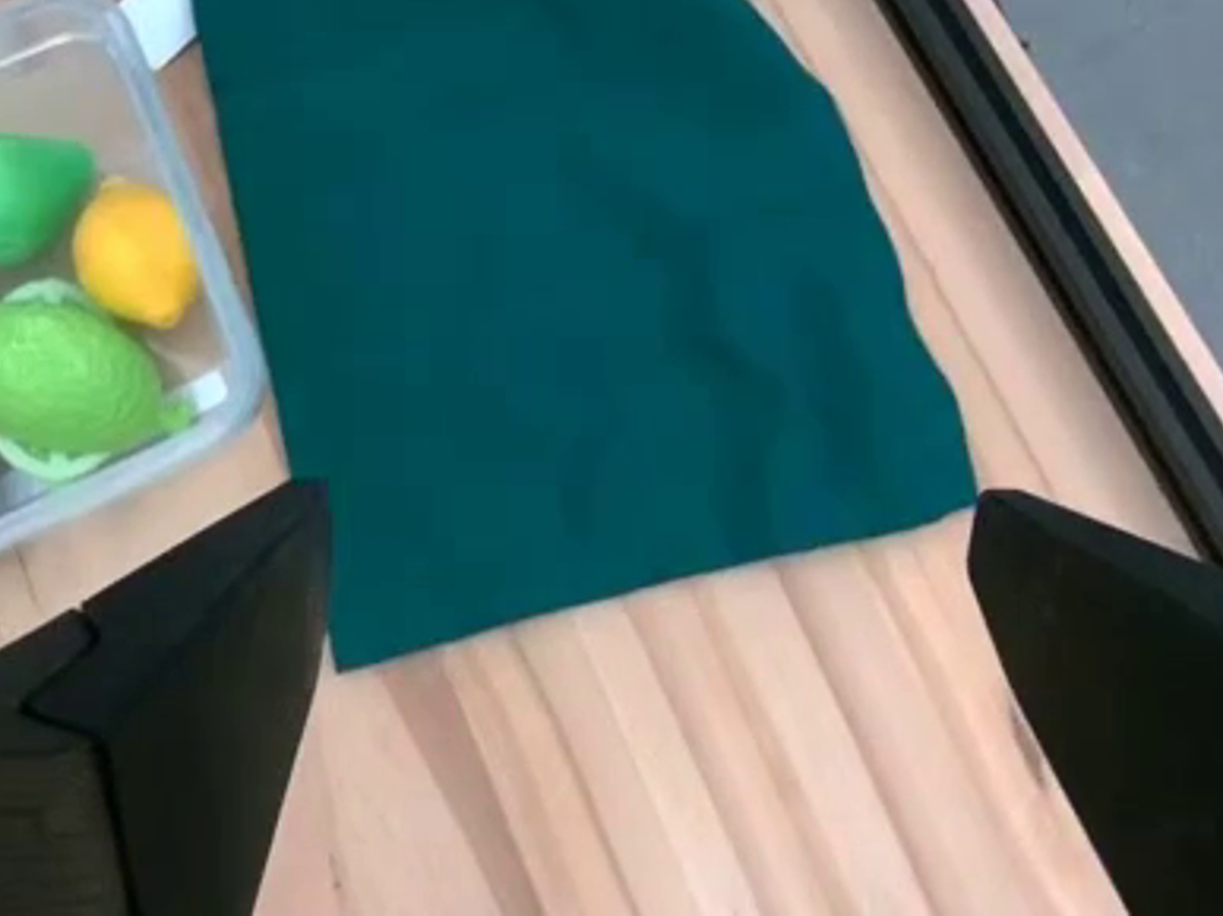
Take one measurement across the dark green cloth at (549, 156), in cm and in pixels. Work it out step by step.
Real size: about 22.3 cm
Edges: (240, 226), (826, 95)
Size in the image = sqrt((826 - 240)^2 + (226 - 95)^2) = 600 px
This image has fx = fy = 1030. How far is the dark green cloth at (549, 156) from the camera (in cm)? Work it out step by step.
Depth = focal length * real size / size in the image = 1030 * 22.3 / 600 = 38.3 cm
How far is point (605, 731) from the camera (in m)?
0.341
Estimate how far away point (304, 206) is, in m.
0.386
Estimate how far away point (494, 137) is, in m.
0.387
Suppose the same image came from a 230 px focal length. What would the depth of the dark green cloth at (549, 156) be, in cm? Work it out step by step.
Depth = focal length * real size / size in the image = 230 * 22.3 / 600 = 8.5 cm
